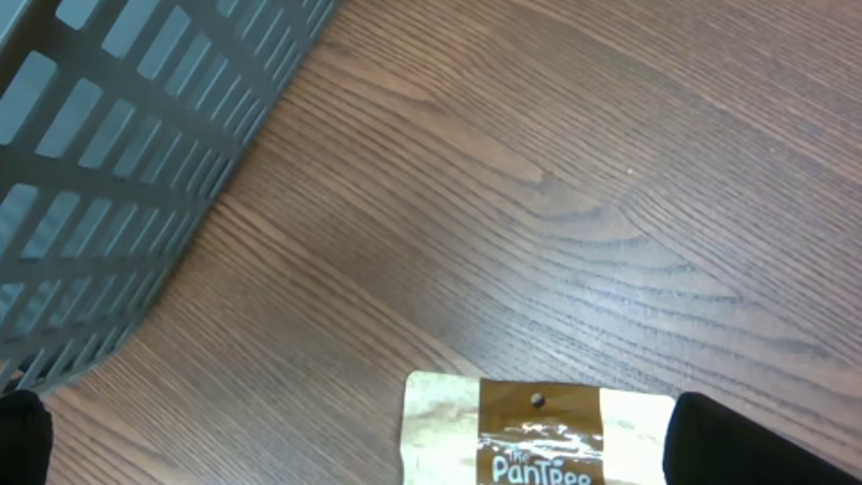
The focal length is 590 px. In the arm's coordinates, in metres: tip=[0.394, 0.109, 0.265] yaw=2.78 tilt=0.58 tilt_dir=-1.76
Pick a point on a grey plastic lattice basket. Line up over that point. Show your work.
Grey plastic lattice basket: at (43, 45)
Going straight down, the gripper lands at: (397, 321)
Error right in the image ≈ -0.079 m
Error up in the image ≈ 0.081 m
Image right, in the arm's axes = (cos(yaw), sin(yaw)) = (cos(2.78), sin(2.78)) = (-0.935, 0.354)
Image up, in the arm's axes = (-sin(yaw), cos(yaw)) = (-0.354, -0.935)
Move = error right × image right + error up × image up = -0.079 × (-0.935, 0.354) + 0.081 × (-0.354, -0.935) = (0.045, -0.104) m
New position = tip + move = (0.394, 0.109) + (0.045, -0.104) = (0.439, 0.005) m
Length of the move = √(0.045² + (-0.104)²) = 0.113 m
Lined up before moving (within 0.02 m)? 0.113 ≥ 0.02, so no
